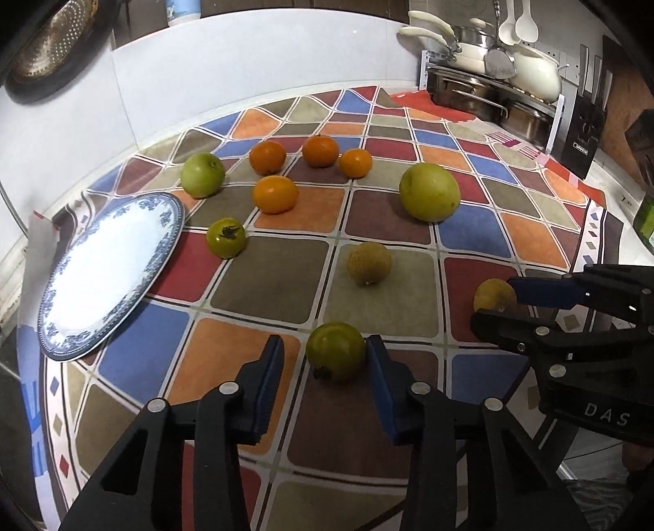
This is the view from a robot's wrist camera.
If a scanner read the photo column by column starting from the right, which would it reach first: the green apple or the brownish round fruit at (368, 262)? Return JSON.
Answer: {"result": "the brownish round fruit"}
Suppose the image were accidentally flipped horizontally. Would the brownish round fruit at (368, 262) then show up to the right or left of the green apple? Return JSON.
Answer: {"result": "left"}
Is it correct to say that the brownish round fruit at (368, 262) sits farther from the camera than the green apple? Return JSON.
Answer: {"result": "no"}
